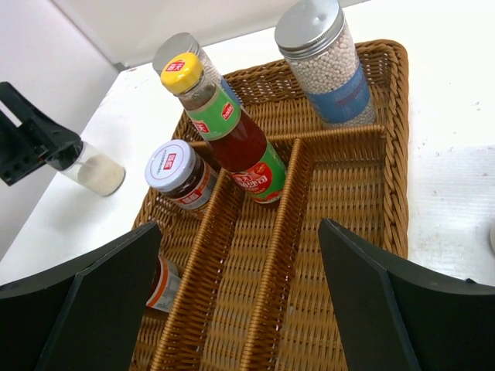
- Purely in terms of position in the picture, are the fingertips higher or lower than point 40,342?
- higher
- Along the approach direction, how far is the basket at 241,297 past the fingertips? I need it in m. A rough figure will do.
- roughly 0.03 meters
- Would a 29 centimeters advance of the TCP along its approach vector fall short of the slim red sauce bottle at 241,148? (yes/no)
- no
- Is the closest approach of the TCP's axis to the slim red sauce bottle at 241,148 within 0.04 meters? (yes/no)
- no
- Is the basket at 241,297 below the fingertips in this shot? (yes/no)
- yes
